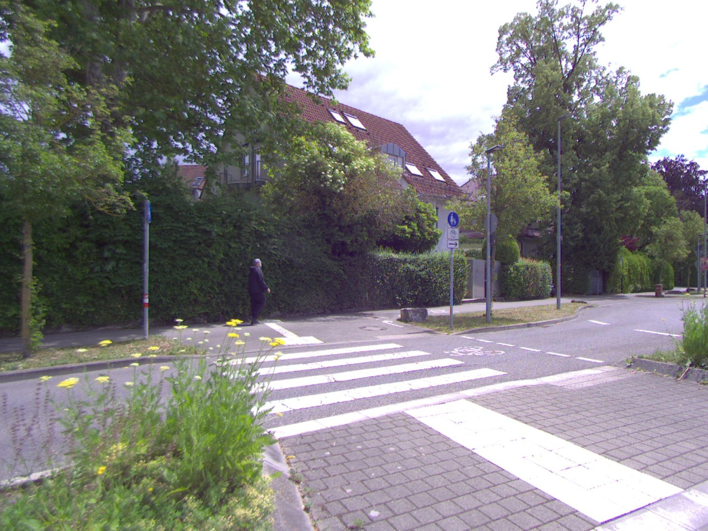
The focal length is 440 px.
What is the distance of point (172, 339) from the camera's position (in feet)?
29.5

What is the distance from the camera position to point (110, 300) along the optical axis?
426 inches

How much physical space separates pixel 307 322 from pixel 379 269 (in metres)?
5.58

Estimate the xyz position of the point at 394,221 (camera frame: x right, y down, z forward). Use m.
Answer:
(1.76, -1.80, 18.60)

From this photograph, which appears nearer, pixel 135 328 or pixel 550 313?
pixel 135 328

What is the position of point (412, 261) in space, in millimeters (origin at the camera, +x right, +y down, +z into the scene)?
(2462, -164, 18039)

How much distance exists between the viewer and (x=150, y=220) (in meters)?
11.1

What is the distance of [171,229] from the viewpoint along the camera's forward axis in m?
11.3

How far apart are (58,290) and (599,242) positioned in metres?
30.9

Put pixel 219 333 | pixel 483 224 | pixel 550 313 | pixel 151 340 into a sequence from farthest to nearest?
pixel 550 313 → pixel 483 224 → pixel 219 333 → pixel 151 340

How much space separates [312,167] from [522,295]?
1642cm

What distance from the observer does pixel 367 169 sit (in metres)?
14.8

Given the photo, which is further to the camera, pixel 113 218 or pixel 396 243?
pixel 396 243

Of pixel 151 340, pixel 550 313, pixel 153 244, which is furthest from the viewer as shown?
pixel 550 313

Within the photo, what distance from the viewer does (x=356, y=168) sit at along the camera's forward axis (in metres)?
14.6

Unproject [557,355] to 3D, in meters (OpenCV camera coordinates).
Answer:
(3.60, 1.54, 7.51)

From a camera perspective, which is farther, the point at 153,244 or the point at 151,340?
the point at 153,244

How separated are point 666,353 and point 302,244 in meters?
10.2

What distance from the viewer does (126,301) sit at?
36.2ft

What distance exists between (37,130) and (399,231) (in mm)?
13420

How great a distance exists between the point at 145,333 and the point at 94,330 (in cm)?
183

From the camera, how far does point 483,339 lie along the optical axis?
378 inches

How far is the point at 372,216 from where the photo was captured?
53.4 ft
